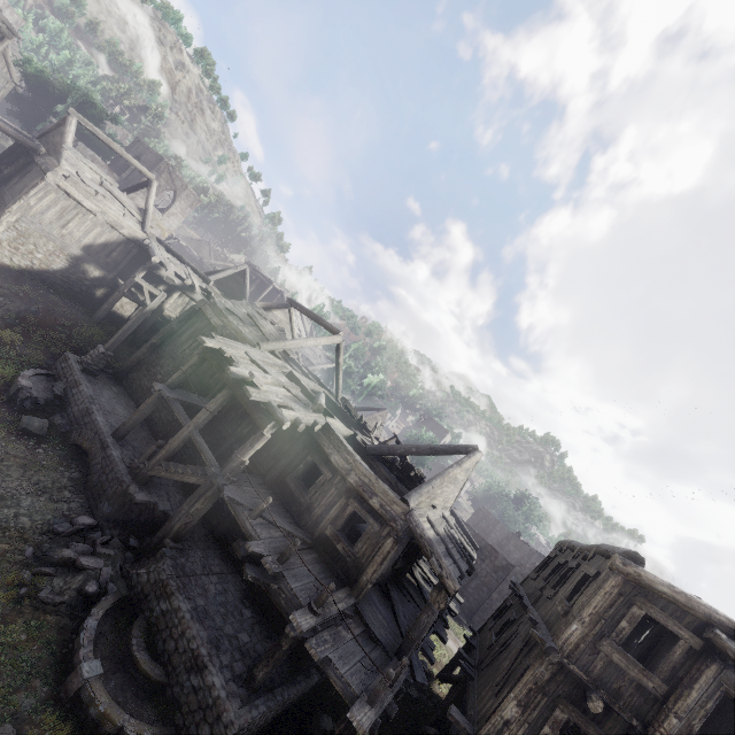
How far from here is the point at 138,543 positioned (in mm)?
11531

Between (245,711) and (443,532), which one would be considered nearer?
(245,711)

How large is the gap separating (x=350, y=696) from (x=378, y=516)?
177 inches

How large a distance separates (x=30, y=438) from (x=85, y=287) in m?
12.2

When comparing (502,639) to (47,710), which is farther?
(502,639)

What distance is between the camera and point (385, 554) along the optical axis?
11141mm

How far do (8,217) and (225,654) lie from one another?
2164 cm

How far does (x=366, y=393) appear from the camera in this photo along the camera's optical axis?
184ft

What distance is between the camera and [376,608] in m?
11.9

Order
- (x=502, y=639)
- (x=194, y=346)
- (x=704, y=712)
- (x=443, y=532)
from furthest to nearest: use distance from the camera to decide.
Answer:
1. (x=194, y=346)
2. (x=443, y=532)
3. (x=502, y=639)
4. (x=704, y=712)

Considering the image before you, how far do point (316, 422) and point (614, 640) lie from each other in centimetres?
983

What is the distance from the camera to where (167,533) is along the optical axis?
11.3 meters

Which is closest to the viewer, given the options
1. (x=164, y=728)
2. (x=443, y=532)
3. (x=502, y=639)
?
(x=164, y=728)

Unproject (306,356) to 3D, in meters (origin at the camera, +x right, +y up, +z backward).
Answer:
(-7.39, 1.31, -44.22)

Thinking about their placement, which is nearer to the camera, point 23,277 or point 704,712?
point 704,712

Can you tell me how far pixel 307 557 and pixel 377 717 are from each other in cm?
424

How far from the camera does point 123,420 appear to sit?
15.2 meters

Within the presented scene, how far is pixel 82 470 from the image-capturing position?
1296cm

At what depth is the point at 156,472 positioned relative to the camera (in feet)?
40.7

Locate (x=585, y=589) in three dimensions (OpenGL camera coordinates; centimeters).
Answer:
(551, -562, -930)

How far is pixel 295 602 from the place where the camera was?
9352mm

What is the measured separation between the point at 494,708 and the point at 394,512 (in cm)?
500

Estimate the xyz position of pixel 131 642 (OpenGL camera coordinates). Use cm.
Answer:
(-570, -665, -888)
